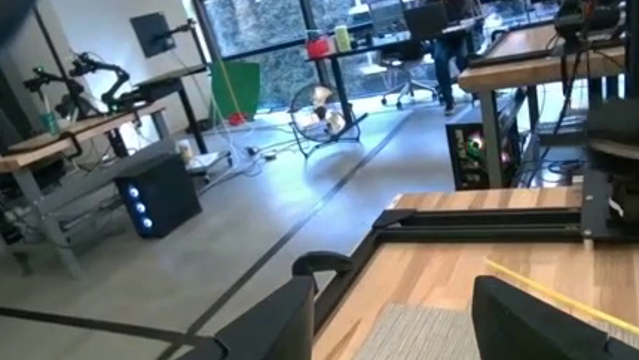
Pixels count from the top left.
Distance of the surface at (363, 336) relative to the surface at (45, 325)?
A. 15.0 feet
B. 5.1 feet
C. 8.7 feet
D. 2.9 feet
C.

Work out how much farther the surface at (415, 33) lies from the camera than the surface at (363, 336) does.
A. 11.5 feet
B. 2.7 feet
C. 5.6 feet
D. 1.3 feet
A.

Measure the straight-line distance from the surface at (555, 73) to the surface at (320, 185).
A. 2.7 feet
B. 7.0 feet
C. 11.3 feet
D. 4.3 feet
B.

Give the 3D distance separating the surface at (76, 179) and the surface at (415, 33).
A. 9.2 feet
B. 4.7 feet
C. 2.4 feet
D. 1.2 feet
A.

Estimate the camera's range to the surface at (45, 325).
A. 8.7 feet
B. 12.4 feet
A.

What's the additional depth of the surface at (116, 12) compared with the surface at (555, 73)?
A. 4.4 feet
B. 8.9 feet
B.

What's the range from the camera to the surface at (320, 185)?
A. 11.8 feet
B. 55.8 feet
C. 33.2 feet
D. 19.8 feet
A.

